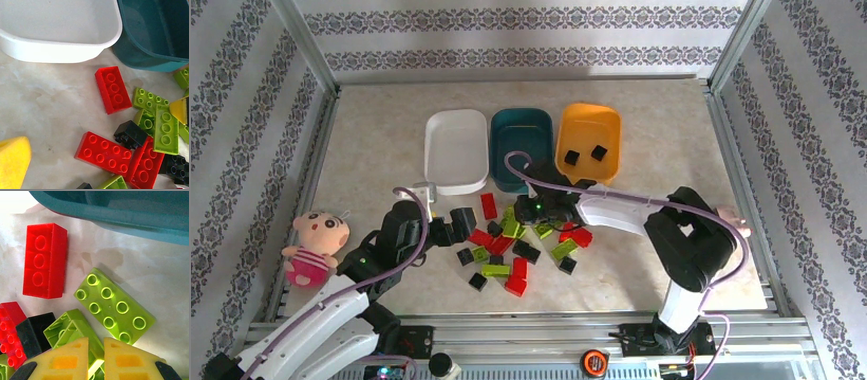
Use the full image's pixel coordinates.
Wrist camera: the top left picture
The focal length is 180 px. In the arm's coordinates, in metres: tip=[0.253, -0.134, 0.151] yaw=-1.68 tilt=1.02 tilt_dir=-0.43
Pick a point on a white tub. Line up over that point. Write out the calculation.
White tub: at (44, 44)
Where the gripper would land: (63, 161)
Gap right in the image ≈ -0.050 m
Gap up in the image ≈ 0.105 m
Image right, in the arm's axes = (cos(yaw), sin(yaw)) = (cos(-1.68), sin(-1.68)) = (-0.109, -0.994)
Image up, in the arm's axes = (-sin(yaw), cos(yaw)) = (0.994, -0.109)
Move = gap right × image right + gap up × image up = -0.050 × (-0.109, -0.994) + 0.105 × (0.994, -0.109) = (0.110, 0.038) m
New position = tip + move = (0.253, -0.134) + (0.110, 0.038) = (0.363, -0.096) m
Distance to move = √(0.110² + 0.038²) = 0.116 m
Lined up to begin with (within 0.02 m)? 0.116 ≥ 0.02, so no
